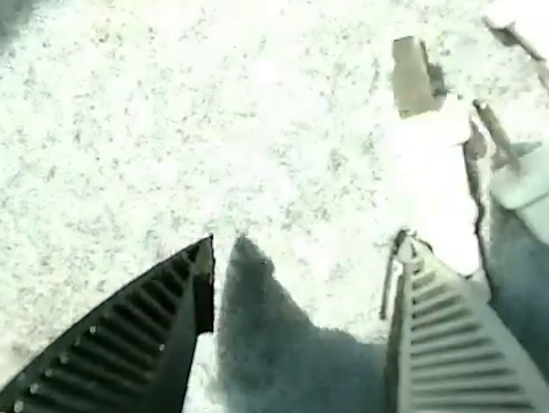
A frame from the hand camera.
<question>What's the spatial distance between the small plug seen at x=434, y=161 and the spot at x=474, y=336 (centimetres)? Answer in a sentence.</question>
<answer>The direct distance between the small plug seen at x=434, y=161 and the spot at x=474, y=336 works out to 3.1 centimeters.</answer>
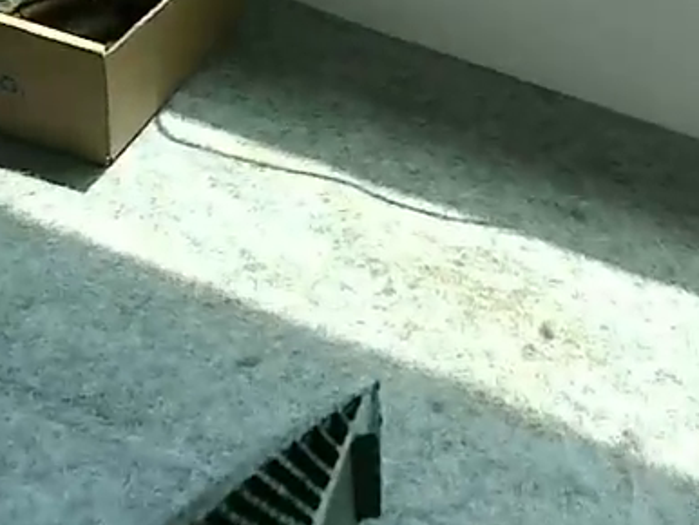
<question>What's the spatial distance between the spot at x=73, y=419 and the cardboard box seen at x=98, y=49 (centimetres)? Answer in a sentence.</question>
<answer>The direct distance between the spot at x=73, y=419 and the cardboard box seen at x=98, y=49 works out to 13.2 centimeters.</answer>
